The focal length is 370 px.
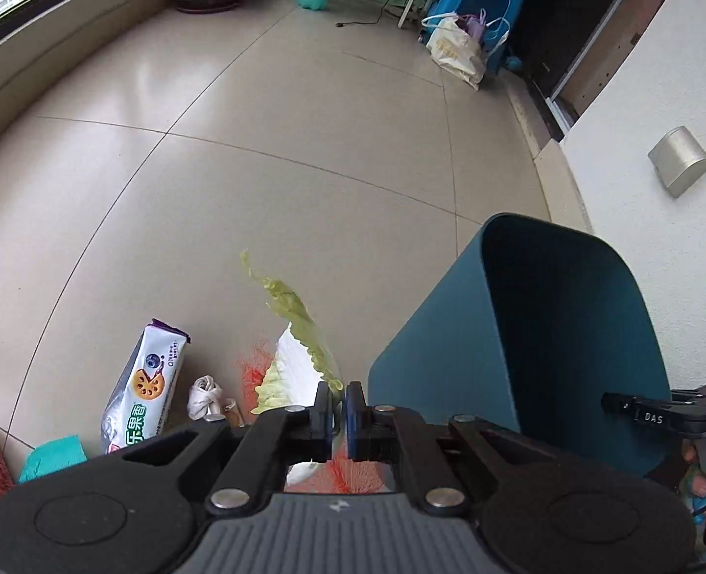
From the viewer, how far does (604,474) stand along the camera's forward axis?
59 millimetres

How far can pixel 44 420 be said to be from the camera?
32.5 centimetres

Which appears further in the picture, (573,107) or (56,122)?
(573,107)

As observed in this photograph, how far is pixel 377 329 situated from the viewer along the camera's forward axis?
1.776 feet

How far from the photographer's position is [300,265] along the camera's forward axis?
558mm

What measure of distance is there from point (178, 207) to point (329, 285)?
27.8 cm

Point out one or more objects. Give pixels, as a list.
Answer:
- bin (445,349)
- cabbage leaf (293,339)

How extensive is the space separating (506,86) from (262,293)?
4.474 ft

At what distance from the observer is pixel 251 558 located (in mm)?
43

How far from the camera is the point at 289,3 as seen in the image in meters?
1.20

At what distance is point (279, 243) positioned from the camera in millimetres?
566

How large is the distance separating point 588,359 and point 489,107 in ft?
3.48

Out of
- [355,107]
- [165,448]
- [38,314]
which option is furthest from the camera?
[355,107]

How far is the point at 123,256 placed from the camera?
47.4cm

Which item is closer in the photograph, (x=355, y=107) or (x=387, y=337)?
(x=387, y=337)

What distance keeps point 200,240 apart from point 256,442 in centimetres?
50.3

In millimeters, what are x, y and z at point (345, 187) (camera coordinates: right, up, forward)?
(-13, 186, 676)

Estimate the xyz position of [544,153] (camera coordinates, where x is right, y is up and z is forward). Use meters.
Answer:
(0.572, 0.408, 0.957)
